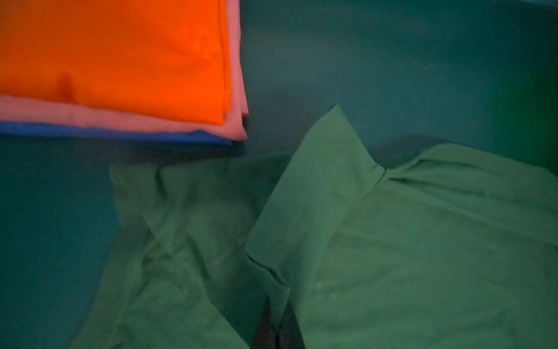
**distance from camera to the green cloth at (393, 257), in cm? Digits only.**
24.1

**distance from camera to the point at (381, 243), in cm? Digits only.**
24.1

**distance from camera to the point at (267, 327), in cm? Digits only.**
7.2

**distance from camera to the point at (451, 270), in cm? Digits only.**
25.1

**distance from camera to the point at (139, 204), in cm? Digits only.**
19.7

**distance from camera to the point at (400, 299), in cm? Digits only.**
23.6

